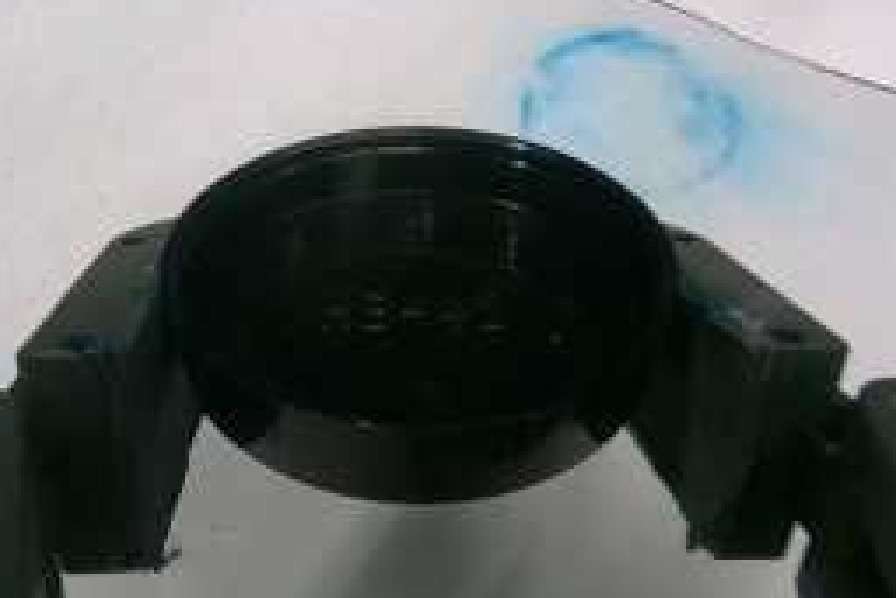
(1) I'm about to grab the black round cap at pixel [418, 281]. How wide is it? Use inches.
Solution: 2.3 in.
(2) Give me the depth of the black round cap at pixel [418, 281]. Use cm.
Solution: 10.5 cm.
